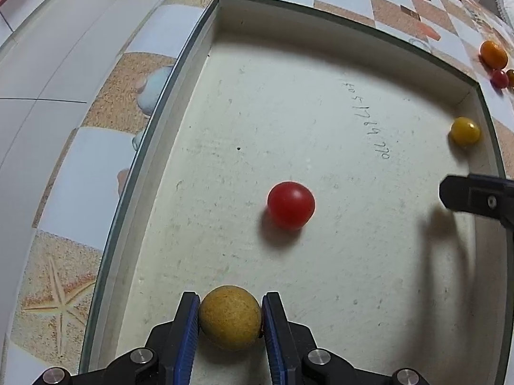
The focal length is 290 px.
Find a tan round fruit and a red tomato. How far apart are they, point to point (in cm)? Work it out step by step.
Tan round fruit: pixel (229, 311), depth ≈ 10.7 cm
Red tomato: pixel (290, 202), depth ≈ 12.6 cm
Difference across the image ≈ 5.0 cm
Depth difference = 12.6 − 10.7 = 1.9 cm
Total distance = √(difference across the image² + depth difference²) = √(5.0² + 1.9²) = 5.3 cm
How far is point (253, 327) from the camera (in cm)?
10.8
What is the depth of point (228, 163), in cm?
15.0
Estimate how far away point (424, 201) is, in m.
0.149
